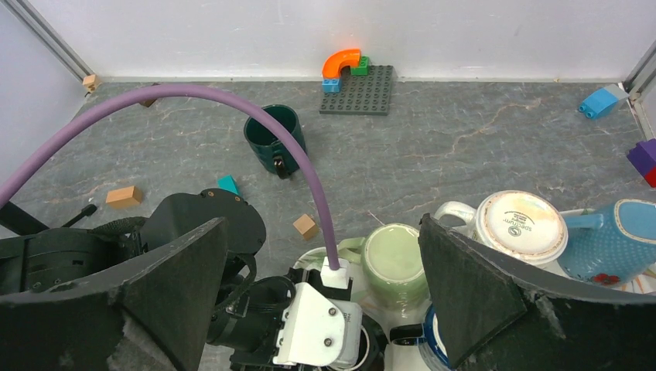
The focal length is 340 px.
Determine the left-right offset of the blue mug at [609, 254] from the fingertips. Answer: Right: 303 millimetres
Would a 150 millimetres advance of the TCP along its approach vector fall short of the blue mug at [609, 254]? Answer yes or no. Answer: No
